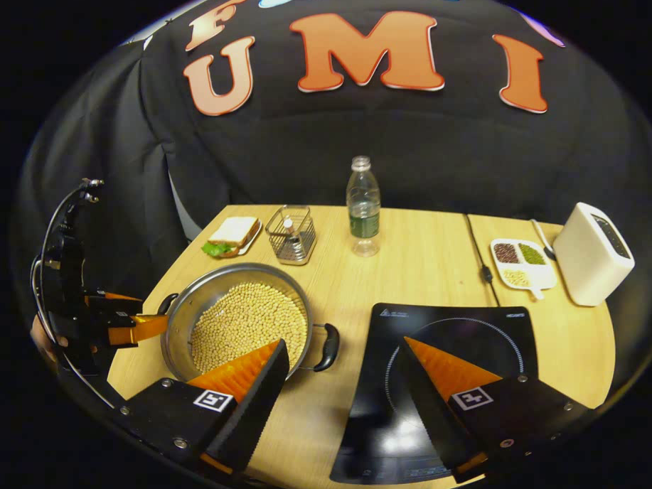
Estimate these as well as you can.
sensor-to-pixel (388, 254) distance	48.6cm
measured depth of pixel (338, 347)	26.1cm
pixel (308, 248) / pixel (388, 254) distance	17.9cm
